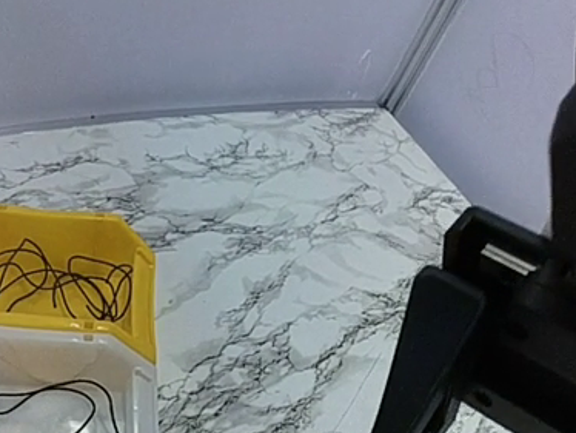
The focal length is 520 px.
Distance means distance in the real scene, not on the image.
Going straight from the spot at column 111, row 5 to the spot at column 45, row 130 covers 17.4 centimeters.
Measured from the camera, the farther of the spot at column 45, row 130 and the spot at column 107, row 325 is the spot at column 45, row 130.
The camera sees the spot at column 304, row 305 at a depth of 53.9 centimeters.
